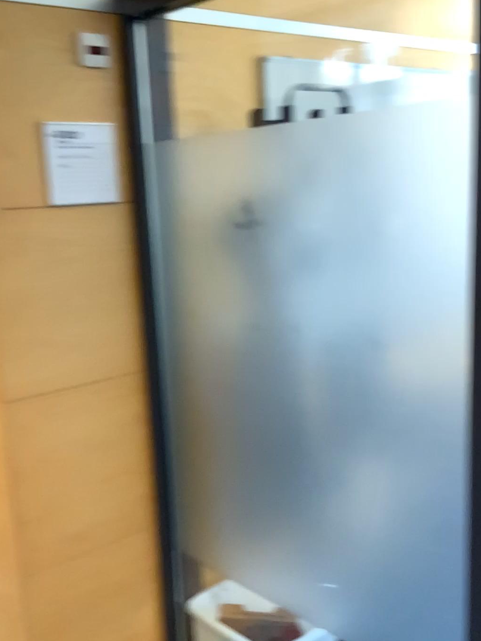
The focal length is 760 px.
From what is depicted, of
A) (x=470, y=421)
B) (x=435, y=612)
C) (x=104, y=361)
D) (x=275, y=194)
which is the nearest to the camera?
(x=470, y=421)

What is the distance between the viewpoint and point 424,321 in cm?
155

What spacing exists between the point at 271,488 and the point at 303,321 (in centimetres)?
48

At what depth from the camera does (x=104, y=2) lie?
6.63 feet

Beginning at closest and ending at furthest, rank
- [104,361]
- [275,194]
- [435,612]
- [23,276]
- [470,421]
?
[470,421]
[435,612]
[275,194]
[23,276]
[104,361]

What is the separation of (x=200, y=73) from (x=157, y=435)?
108 cm

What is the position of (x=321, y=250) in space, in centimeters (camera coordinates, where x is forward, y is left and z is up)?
(173, -18, 16)

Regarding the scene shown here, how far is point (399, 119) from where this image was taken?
152 centimetres

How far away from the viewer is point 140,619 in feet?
7.69

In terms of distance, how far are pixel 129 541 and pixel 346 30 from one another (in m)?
1.86

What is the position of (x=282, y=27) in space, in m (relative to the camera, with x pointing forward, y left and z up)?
(2.49, -0.14, 0.95)

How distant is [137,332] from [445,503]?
1.03 m

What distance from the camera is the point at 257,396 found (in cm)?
200

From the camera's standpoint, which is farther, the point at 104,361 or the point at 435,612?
the point at 104,361

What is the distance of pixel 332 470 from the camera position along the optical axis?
1.82m

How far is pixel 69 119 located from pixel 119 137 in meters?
0.16

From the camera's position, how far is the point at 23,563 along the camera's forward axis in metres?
2.08

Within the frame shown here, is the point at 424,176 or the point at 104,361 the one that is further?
the point at 104,361

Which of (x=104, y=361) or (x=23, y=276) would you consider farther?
(x=104, y=361)

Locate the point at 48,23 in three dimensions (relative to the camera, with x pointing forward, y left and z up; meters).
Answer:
(1.93, 0.49, 0.75)

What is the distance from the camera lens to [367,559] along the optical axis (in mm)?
1773

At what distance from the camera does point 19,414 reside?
2.02 meters

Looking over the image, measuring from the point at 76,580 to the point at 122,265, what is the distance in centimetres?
92
